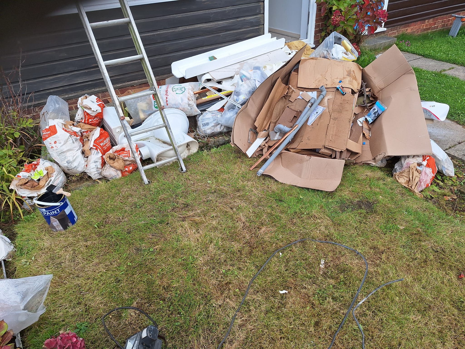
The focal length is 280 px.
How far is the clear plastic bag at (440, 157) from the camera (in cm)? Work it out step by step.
Edge pixels: (433, 140), (448, 176)
Real span ≈ 39.6 cm
Span in the image = √((448 - 433)² + (176 - 140)²) = 39 px
Depth = focal length · real span / span in the image = 280 · 39.6 / 39 = 284.3 cm
